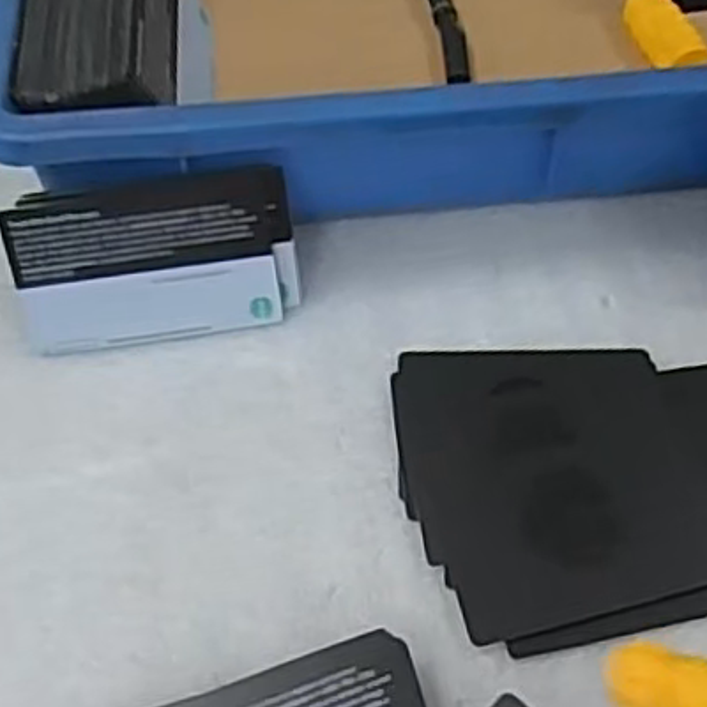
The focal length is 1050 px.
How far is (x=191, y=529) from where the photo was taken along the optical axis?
32.7 cm

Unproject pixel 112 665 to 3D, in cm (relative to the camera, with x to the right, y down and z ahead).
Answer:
(-6.9, 9.0, 30.8)

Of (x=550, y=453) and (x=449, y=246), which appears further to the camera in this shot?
(x=449, y=246)

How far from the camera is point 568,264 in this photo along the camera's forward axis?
37.4cm

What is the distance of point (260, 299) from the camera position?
1.187 feet

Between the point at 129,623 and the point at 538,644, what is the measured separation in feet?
0.39

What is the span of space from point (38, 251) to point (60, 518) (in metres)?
0.09

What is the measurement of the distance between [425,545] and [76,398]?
0.416ft

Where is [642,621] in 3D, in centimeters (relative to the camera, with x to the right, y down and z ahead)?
(8.5, 7.8, 30.5)

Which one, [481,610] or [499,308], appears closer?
[481,610]

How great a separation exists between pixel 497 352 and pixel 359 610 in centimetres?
10.0

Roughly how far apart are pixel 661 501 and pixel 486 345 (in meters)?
0.08

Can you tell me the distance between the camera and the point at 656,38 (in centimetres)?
40.3

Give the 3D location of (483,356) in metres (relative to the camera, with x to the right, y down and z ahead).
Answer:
(0.044, 0.001, 0.355)

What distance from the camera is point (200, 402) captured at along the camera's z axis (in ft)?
1.15

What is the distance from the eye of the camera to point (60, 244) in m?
0.34

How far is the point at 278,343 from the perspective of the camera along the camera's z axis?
0.36 metres

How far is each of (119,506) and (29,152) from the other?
112 millimetres

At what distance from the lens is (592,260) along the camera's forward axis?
0.38m

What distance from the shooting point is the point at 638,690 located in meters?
0.21
